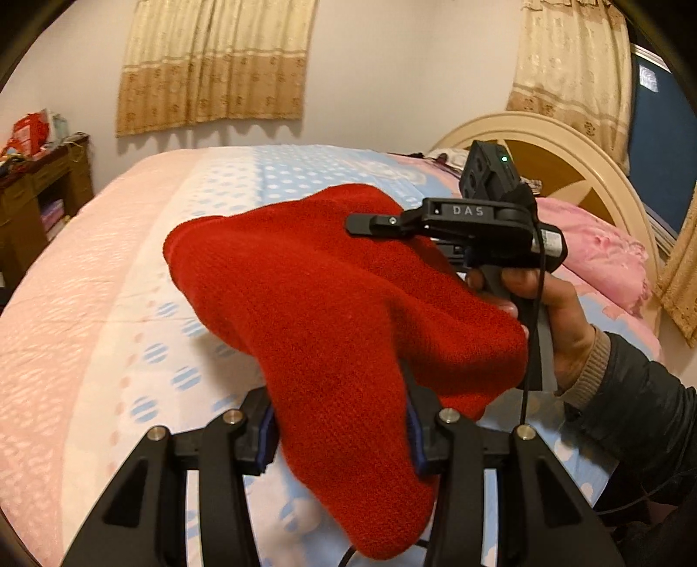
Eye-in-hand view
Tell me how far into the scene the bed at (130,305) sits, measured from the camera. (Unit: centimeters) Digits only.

26.6

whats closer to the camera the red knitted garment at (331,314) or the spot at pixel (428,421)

spot at pixel (428,421)

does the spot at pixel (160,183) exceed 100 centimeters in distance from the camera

no

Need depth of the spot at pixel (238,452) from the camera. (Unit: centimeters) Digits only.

6.5

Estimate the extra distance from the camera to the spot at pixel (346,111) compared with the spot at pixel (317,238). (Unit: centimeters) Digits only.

154.6

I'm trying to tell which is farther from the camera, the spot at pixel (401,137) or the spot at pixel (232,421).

spot at pixel (401,137)

